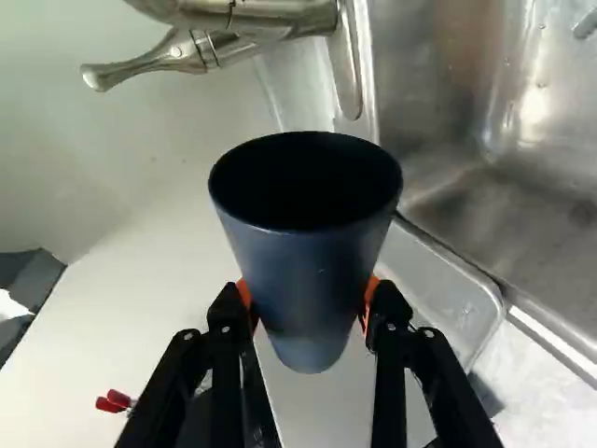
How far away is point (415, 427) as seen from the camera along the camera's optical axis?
31.8 centimetres

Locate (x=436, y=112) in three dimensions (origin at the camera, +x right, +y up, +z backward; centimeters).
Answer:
(18.2, 16.8, -31.0)

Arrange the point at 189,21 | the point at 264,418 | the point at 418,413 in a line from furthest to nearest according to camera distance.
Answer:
the point at 264,418 > the point at 418,413 > the point at 189,21

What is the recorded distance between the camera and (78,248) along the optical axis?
1.207 feet

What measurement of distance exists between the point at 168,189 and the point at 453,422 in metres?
0.44

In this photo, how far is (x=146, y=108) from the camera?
316 mm

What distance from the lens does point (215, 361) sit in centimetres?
10.7

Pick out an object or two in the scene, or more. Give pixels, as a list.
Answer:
- cup (312,251)

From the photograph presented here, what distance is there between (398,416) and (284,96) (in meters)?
0.40

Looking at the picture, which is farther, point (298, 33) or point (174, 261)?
point (174, 261)

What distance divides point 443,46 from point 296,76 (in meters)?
0.20

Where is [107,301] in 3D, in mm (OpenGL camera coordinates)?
(-394, -136, -436)

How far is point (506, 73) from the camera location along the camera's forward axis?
285mm

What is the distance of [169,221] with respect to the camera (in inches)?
16.02

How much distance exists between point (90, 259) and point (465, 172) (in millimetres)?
625

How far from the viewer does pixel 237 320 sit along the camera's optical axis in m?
0.12

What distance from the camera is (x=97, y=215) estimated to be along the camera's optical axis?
0.35 metres
